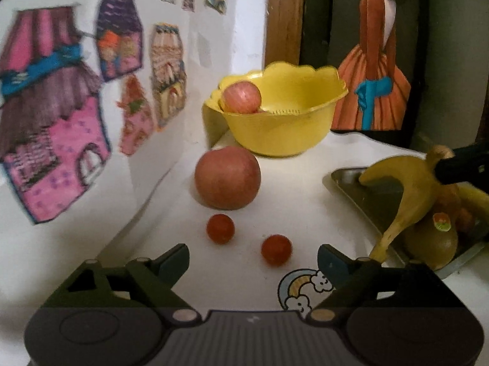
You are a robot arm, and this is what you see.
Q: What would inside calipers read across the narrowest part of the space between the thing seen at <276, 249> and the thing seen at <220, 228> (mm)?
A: 30
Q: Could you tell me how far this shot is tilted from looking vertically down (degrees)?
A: 59
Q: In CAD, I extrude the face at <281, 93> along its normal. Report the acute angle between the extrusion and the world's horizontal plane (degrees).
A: 2
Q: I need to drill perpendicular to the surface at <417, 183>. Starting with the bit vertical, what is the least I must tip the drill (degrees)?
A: 52
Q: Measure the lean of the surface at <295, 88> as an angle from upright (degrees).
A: 4
